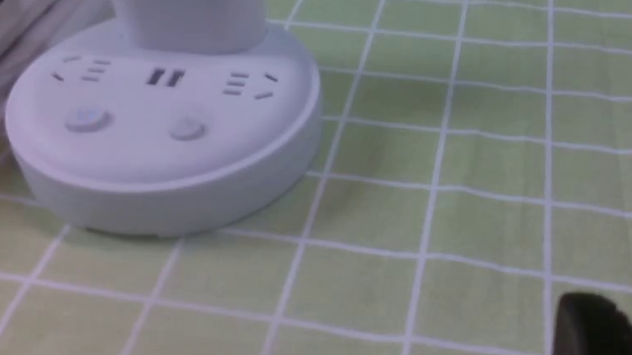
> please estimate depth for the spot at pixel (396,281)
Approx. 287 millimetres.
> Who is nearer to the camera, the spot at pixel (147,299) or the spot at pixel (88,82)?
The spot at pixel (147,299).
> The spot at pixel (361,122) and the spot at pixel (606,270): which is further from the camera?
The spot at pixel (361,122).
> For this image, determine the depth of the spot at pixel (469,336).
Approx. 267 millimetres.
